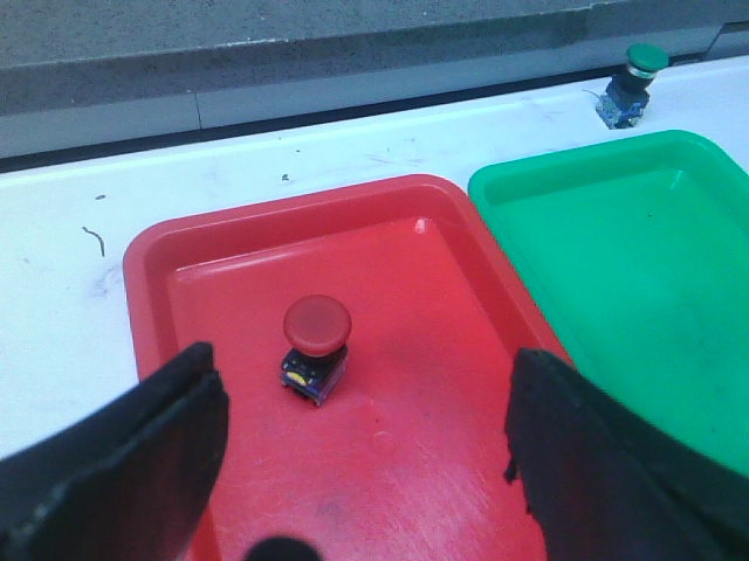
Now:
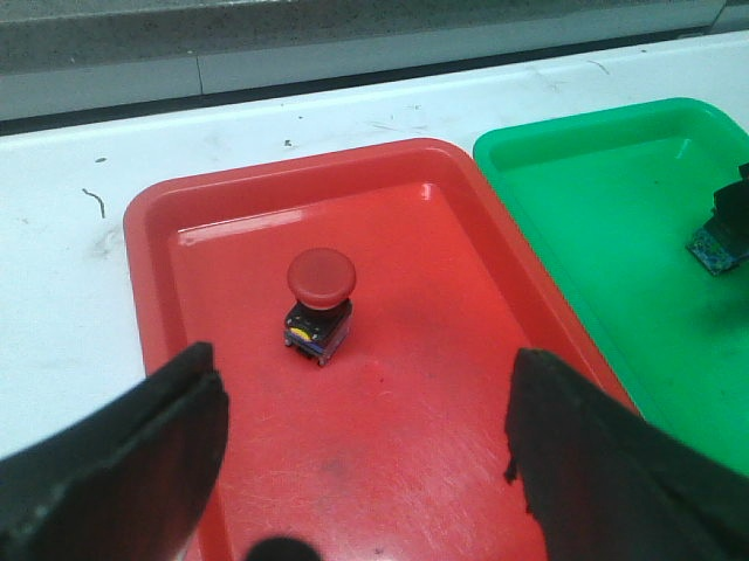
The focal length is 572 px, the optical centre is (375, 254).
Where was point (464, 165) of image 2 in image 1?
[458, 201]
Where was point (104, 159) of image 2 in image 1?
[104, 196]
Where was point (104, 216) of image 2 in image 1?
[104, 255]
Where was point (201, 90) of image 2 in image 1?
[200, 125]
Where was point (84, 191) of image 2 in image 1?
[84, 229]
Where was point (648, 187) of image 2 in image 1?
[641, 220]
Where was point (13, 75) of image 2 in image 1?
[15, 115]
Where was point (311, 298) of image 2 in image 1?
[307, 347]
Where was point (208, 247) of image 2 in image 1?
[207, 285]
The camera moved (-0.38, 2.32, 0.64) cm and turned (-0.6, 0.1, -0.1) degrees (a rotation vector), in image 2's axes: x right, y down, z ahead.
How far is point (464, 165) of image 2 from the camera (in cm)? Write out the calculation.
Match in image 1: (458, 201)
Lens distortion: small
Corrected for the turn = (458, 201) rotated by (0.6, -0.1, 0.1) degrees = (457, 195)
Parallax in y = 195 − 165 = 30 px
Pixels from centre = 195 − 254 = -59 px
Depth = (focal length × move down − pixels from centre × move ahead) ÷ parallax = (572 × 2.32 − (-59) × 0.64) ÷ 30 = (1327.04 − (-37.76)) ÷ 30 = 1364.8 ÷ 30 = 45.5 cm
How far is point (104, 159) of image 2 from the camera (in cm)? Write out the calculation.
Match in image 1: (104, 196)
Lens distortion: small
Corrected for the turn = (104, 196) rotated by (0.6, -0.1, 0.1) degrees = (103, 189)
Parallax in y = 189 − 159 = 30 px
Pixels from centre = 189 − 254 = -65 px
Depth = (focal length × move down − pixels from centre × move ahead) ÷ parallax = (572 × 2.32 − (-65) × 0.64) ÷ 30 = (1327.04 − (-41.6)) ÷ 30 = 1368.64 ÷ 30 = 45.6 cm
